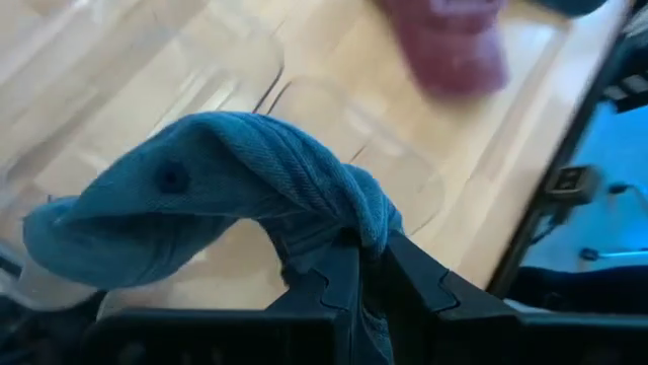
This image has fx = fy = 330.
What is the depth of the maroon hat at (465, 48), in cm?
41.1
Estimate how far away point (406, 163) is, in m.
0.41
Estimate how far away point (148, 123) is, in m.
0.33
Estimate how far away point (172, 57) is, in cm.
34.7
